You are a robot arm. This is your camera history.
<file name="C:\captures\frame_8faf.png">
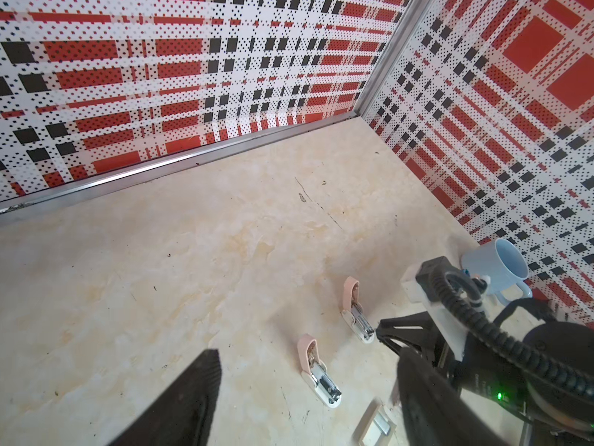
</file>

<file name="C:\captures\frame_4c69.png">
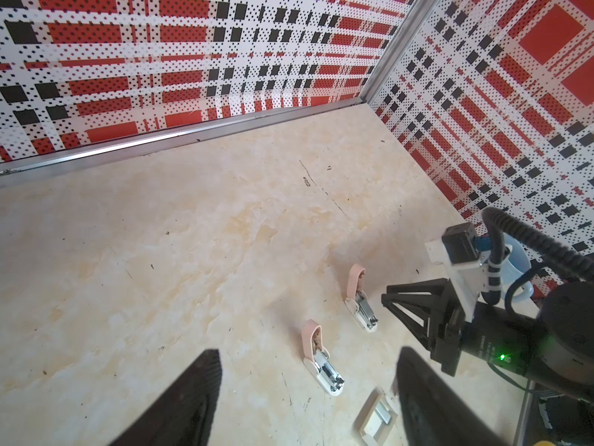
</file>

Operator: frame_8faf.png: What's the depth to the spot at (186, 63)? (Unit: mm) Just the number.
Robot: 397
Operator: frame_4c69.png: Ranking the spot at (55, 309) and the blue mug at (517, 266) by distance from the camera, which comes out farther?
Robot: blue mug at (517, 266)
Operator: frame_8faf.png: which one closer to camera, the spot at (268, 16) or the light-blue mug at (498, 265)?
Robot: spot at (268, 16)
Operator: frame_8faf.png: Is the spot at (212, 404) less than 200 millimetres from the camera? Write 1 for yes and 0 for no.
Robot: 1
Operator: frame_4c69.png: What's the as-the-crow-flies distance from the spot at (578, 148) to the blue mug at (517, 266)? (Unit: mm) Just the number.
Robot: 266
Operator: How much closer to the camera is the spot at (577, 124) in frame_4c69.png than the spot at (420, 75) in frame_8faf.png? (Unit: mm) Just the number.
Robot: 176
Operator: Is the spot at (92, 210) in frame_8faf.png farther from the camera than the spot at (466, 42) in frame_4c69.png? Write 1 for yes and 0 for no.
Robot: 0
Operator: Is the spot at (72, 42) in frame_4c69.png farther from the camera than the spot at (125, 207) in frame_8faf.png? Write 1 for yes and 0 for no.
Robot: 0
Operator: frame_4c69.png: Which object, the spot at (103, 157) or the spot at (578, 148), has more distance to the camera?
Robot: spot at (578, 148)
